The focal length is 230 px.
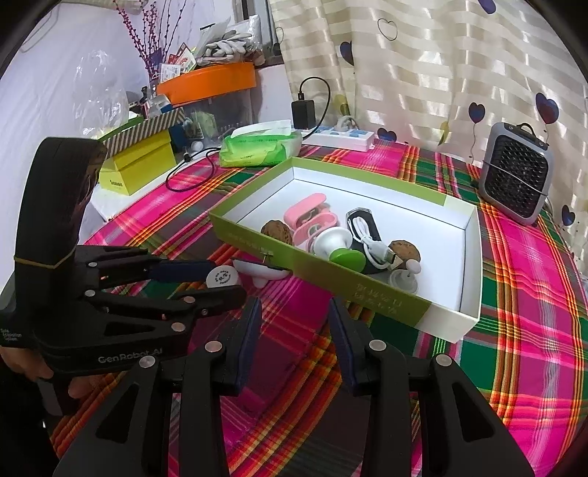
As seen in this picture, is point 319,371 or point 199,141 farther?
point 199,141

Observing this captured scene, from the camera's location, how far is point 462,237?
0.196 metres

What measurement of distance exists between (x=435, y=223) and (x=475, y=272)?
95 millimetres

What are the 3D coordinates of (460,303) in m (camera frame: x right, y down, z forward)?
(0.137, 0.047, 0.144)

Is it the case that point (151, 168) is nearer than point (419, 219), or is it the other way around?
point (419, 219)

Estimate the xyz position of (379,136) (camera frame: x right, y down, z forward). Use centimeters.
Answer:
(19.9, -25.3, 45.2)

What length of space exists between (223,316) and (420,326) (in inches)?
5.74

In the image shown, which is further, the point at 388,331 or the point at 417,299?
the point at 388,331

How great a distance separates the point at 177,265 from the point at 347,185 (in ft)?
0.689

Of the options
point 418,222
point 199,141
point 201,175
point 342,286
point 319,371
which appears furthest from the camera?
point 199,141

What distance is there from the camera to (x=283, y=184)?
29.5 centimetres

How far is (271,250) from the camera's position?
0.591ft

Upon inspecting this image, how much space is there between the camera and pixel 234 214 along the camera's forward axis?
23.8 cm

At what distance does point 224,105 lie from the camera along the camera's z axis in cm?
47.7

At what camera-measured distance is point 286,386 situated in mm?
121

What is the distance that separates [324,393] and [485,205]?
1.099 ft

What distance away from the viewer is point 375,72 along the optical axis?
13.21 inches

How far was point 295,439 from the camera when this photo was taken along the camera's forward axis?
9.5 cm

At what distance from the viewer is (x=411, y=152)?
0.393 metres

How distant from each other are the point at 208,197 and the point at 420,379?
0.323m

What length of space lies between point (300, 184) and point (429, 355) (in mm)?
253

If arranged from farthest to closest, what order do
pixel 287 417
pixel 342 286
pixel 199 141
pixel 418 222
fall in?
pixel 199 141, pixel 418 222, pixel 342 286, pixel 287 417

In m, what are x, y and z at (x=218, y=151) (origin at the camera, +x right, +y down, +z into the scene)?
(-0.169, -0.216, 0.465)
